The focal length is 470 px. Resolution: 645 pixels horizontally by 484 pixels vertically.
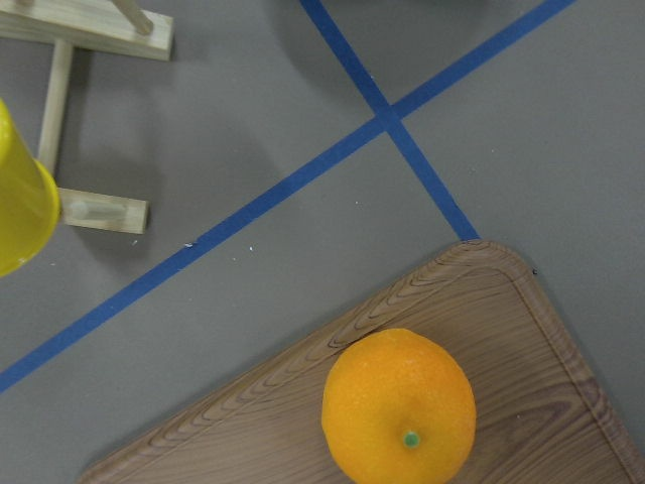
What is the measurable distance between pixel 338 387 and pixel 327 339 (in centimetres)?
4.4

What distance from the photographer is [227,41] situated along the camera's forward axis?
268 mm

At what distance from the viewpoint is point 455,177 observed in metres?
0.27

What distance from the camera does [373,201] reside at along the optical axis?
10.61 inches

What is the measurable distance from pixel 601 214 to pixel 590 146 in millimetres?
39

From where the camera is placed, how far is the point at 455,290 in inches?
10.14

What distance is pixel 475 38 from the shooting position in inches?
10.52

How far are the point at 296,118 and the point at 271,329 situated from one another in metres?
0.12

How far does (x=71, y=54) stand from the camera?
26.5cm

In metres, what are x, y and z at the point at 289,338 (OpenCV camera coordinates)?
(-0.019, 0.055, 0.271)

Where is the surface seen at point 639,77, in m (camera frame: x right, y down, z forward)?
(0.182, -0.096, 0.267)

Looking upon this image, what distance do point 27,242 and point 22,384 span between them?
106 millimetres

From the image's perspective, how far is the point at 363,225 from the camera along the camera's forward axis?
0.885 ft

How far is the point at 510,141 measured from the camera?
26.8cm

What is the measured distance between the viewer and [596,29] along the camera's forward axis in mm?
267

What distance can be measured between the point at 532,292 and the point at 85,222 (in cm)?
24.6

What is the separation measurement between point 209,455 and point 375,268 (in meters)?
0.14

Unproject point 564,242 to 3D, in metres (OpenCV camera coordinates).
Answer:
(0.140, -0.001, 0.269)
